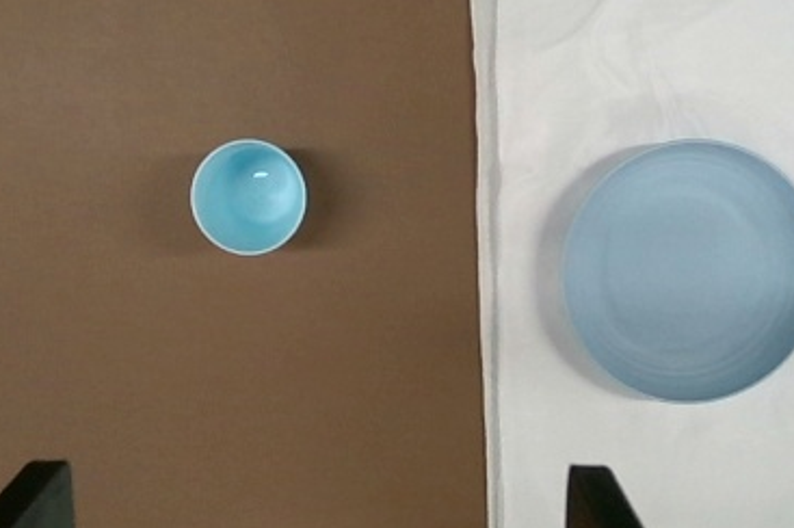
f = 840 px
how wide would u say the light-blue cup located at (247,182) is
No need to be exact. It's about 3 in across.
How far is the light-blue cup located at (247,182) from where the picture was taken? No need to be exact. Somewhere near 24 in.
